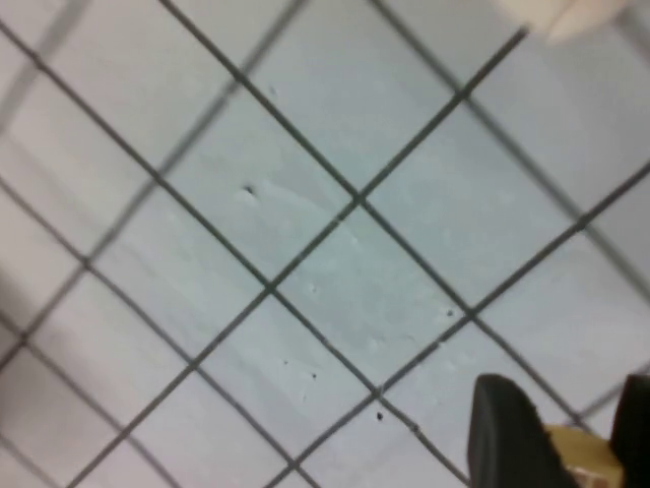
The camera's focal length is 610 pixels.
Can you tell how far the surface at (230,15) is from the camera in inches?
7.1
Checking: how far is the surface at (119,86) from my camera right now in inches?
7.6
Identify whichever of the surface at (282,393) and the surface at (556,186) lies farther from the camera.
surface at (282,393)
If I drew a straight line from the surface at (36,86) to the surface at (614,334), how long would it be in inches?
7.8
How far is the surface at (36,86) from where the picture was taken in inches?
7.9
What is the depth value of the surface at (152,372) in inches?
8.6
